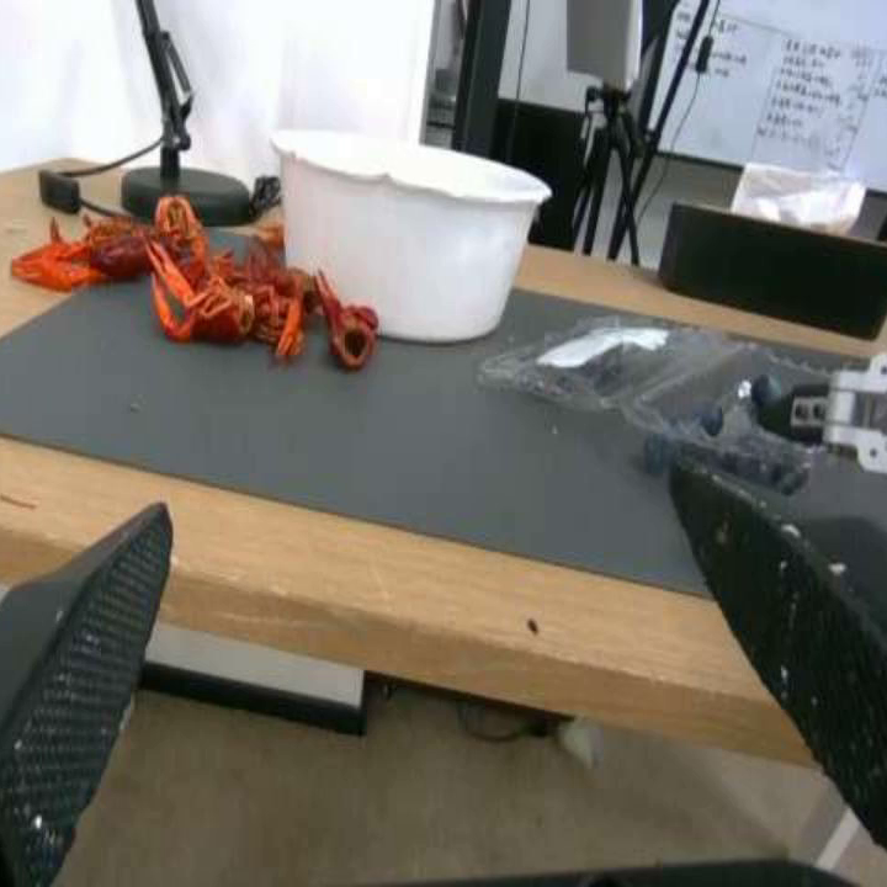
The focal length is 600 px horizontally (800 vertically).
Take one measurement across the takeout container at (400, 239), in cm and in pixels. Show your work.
Real size ≈ 17.9 cm
Edges: (285, 216), (517, 263)
Size in pixels = √((517 - 285)² + (263 - 216)²) = 237 px
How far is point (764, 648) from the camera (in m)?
0.094
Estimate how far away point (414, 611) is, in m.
0.236
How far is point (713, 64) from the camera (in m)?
2.223
